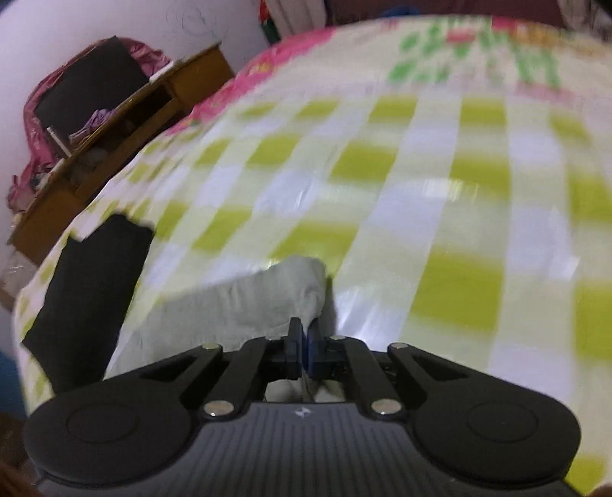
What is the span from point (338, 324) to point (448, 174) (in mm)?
158

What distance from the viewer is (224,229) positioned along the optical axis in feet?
0.898

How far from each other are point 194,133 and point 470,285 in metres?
0.629

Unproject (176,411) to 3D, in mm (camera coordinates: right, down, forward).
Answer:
(-27, 34, 51)

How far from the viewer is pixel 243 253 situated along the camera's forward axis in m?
0.242

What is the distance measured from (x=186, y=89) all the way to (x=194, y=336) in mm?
1354

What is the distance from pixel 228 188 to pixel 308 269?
0.189 m

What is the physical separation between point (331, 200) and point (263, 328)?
0.131 metres

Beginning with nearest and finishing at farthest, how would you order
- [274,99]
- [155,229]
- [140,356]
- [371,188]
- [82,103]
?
[140,356] < [371,188] < [155,229] < [274,99] < [82,103]

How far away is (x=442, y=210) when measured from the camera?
196 mm

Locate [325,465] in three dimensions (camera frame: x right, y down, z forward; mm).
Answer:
(4, 37, 40)

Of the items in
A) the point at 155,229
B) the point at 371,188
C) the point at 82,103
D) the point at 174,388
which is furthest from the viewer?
the point at 82,103

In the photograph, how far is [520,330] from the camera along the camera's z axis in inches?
4.92

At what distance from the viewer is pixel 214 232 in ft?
0.910

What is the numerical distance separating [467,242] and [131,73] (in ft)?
5.791

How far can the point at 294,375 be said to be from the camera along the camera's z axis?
0.093 meters

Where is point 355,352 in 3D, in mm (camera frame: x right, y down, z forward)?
(18, 32, 88)

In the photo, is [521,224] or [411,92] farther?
[411,92]

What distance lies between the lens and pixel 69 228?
59.2 centimetres

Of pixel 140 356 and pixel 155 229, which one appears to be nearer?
pixel 140 356

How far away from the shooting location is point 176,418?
0.161 ft

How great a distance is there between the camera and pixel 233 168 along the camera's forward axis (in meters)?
0.343

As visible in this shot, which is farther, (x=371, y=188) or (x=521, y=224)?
(x=371, y=188)
